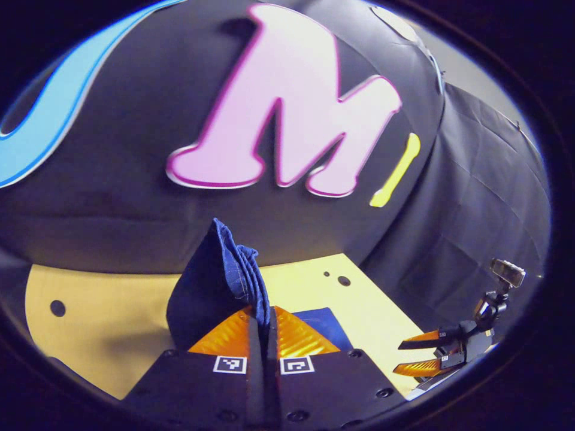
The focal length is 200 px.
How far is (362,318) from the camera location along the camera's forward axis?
50.8 centimetres

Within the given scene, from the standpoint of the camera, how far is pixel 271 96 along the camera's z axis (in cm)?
19.5

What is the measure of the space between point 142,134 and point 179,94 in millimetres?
65

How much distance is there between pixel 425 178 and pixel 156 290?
1.070 metres

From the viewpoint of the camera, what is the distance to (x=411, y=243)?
0.807m

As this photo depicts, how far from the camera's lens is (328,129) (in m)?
0.277

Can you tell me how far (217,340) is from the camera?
0.072 meters

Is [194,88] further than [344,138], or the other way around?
[344,138]

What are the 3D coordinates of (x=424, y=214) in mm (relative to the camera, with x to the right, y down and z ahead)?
(660, -8, 744)

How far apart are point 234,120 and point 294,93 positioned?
0.091 meters

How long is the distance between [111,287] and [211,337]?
42.9cm

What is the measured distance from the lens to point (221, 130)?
0.653 ft

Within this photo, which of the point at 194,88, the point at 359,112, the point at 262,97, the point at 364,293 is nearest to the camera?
the point at 194,88

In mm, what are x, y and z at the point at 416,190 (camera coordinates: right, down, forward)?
(597, -129, 730)

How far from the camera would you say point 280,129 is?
239 mm

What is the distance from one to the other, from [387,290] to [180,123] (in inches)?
46.42

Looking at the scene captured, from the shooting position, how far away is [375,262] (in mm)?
932

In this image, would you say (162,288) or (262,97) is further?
(162,288)

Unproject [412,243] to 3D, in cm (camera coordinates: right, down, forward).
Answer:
(63.3, 15.1, 80.3)

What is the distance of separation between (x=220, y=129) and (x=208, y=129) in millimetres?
14

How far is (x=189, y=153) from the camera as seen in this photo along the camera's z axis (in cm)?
19.8

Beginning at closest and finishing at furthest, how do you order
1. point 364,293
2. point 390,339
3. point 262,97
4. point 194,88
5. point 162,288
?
point 194,88 < point 262,97 < point 162,288 < point 390,339 < point 364,293

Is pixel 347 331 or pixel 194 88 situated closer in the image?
pixel 194 88
